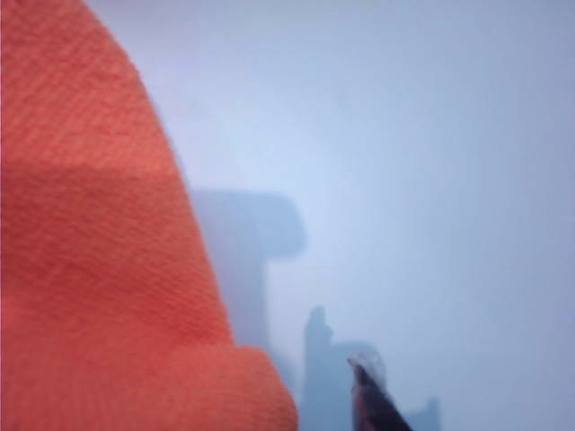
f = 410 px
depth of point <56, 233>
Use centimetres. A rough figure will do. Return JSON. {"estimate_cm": 10}
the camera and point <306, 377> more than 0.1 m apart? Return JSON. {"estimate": true}
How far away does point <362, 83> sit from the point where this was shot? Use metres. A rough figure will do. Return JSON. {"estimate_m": 0.17}
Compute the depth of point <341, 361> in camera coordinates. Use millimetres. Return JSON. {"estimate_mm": 154}
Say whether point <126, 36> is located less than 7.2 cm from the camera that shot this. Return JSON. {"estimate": false}
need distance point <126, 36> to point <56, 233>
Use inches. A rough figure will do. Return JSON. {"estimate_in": 3}
